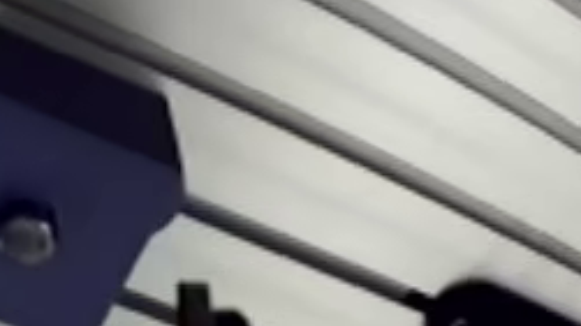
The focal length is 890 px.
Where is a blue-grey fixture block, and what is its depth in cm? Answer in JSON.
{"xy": [49, 183], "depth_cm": 27.4}
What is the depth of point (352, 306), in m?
0.388
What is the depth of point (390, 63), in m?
0.337
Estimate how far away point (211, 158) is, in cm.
35.0
